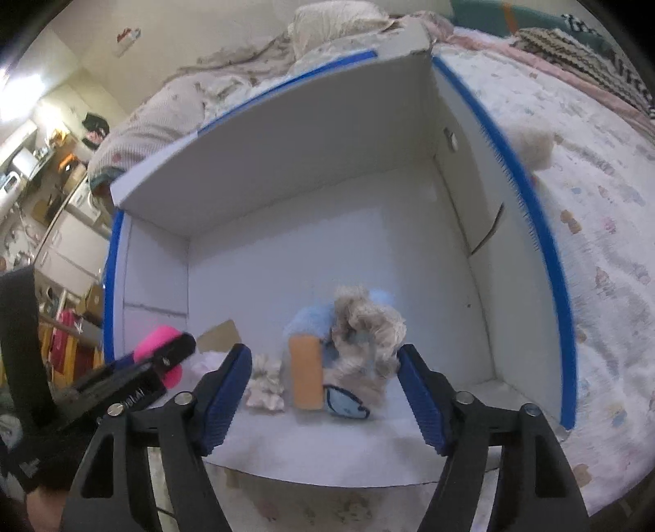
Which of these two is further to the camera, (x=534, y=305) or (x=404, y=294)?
(x=404, y=294)

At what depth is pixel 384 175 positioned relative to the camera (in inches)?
9.02

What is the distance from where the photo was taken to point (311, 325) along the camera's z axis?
178mm

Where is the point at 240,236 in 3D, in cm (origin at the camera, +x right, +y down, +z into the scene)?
(-9.9, -5.4, 27.8)

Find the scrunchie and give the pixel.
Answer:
(368, 323)

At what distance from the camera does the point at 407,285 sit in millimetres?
202

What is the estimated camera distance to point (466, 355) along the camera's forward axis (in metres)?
0.17

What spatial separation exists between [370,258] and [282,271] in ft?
0.29

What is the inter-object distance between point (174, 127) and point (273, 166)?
23.69 inches

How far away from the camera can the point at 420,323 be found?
192mm

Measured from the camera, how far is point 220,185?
0.22 m

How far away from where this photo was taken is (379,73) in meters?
0.13

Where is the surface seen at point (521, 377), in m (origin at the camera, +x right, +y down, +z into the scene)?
(0.117, 0.056, 0.110)

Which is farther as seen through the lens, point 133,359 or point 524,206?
point 133,359

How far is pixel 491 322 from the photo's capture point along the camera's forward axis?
6.31 inches

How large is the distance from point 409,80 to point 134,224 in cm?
30.9

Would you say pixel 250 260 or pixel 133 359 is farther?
pixel 250 260

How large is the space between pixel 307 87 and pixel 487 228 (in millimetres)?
157
